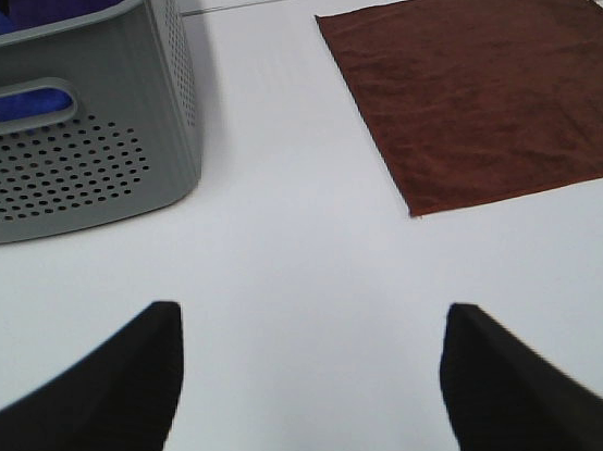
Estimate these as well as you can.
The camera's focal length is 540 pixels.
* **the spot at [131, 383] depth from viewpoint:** 9 centimeters
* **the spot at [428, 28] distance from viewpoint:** 63 centimeters
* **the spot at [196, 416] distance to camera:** 36 centimeters
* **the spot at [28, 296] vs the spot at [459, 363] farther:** The spot at [28, 296]
